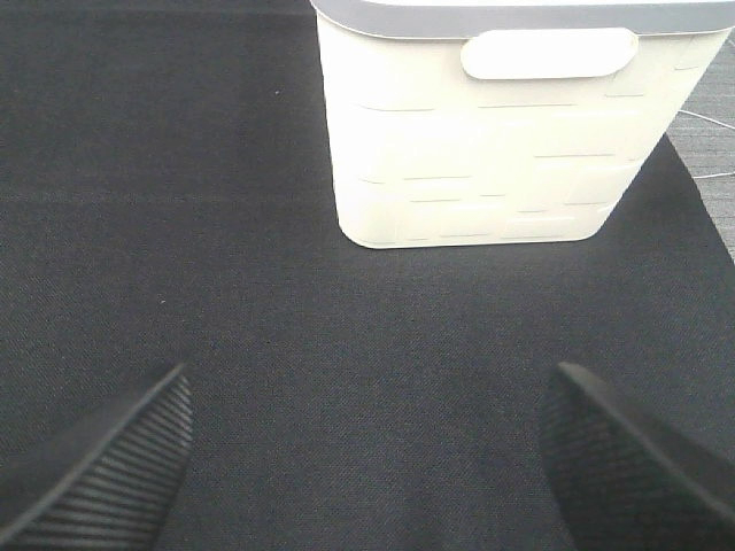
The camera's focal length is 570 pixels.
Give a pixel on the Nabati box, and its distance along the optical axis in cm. There isn't a Nabati box in this view.
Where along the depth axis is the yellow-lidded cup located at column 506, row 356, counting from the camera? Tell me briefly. I can't see the yellow-lidded cup here.
